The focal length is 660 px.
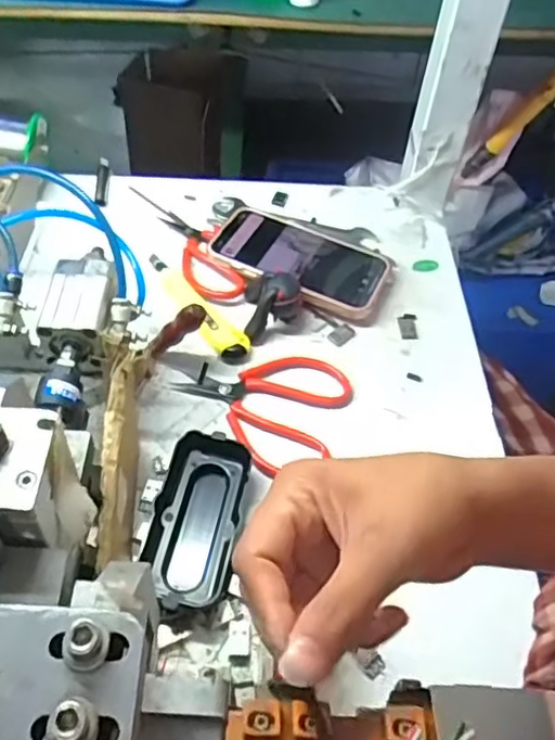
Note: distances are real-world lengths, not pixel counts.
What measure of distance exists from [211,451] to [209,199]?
289mm

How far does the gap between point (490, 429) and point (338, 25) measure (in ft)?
1.261

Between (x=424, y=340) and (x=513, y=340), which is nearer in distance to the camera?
(x=424, y=340)

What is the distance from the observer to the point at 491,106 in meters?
0.833

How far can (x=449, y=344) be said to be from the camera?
534mm

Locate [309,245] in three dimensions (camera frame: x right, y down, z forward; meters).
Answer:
(0.028, -0.110, 0.573)

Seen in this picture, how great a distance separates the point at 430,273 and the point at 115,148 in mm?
1400

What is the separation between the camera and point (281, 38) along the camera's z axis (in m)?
0.608

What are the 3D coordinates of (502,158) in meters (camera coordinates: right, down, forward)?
(0.299, -0.281, 0.872)

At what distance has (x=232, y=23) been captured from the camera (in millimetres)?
577

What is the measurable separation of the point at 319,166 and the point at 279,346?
2.434 feet

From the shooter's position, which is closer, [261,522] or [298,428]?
[261,522]

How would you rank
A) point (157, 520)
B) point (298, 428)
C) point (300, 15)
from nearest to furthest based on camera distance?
1. point (157, 520)
2. point (298, 428)
3. point (300, 15)

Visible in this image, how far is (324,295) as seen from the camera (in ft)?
1.756

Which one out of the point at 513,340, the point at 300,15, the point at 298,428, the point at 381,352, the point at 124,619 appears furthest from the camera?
the point at 513,340

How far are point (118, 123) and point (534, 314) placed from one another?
48.55 inches

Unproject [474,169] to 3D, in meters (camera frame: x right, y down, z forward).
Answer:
(0.261, -0.267, 0.871)

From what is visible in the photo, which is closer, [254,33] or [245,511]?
[245,511]

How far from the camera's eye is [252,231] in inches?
22.88

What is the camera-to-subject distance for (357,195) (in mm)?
646

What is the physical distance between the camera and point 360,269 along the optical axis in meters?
0.561

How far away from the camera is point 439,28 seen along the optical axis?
1.921 feet

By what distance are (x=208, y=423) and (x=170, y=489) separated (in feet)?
0.231
